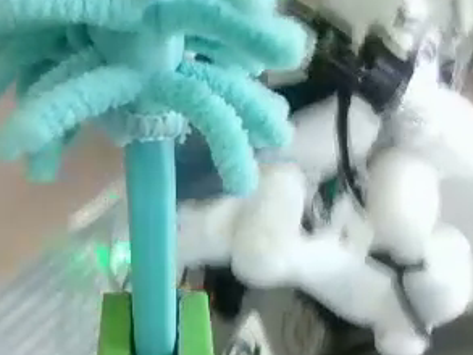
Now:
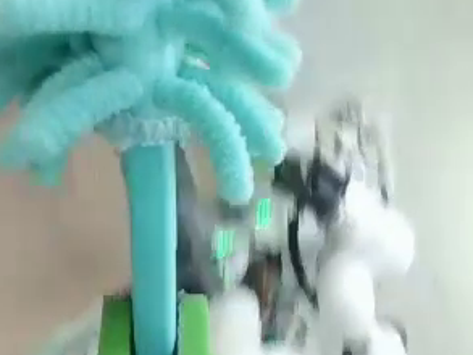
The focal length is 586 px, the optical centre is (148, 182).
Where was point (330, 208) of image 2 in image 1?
[388, 95]
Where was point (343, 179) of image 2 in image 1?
[407, 58]
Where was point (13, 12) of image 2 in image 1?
moved
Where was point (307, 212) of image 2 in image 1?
[363, 94]
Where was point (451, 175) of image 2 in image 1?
out of view
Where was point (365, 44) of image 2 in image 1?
out of view
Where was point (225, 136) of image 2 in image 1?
moved
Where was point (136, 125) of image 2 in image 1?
moved
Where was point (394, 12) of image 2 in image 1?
out of view
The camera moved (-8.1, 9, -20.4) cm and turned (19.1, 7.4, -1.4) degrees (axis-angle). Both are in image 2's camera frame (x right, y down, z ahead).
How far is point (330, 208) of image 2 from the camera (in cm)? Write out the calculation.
Match in image 1: (388, 95)
Lens distortion: too large to triangulate
Estimated depth ~ 92.2 cm
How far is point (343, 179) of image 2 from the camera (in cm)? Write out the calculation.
Match in image 1: (407, 58)
Lens distortion: too large to triangulate
Estimated depth ~ 91.4 cm
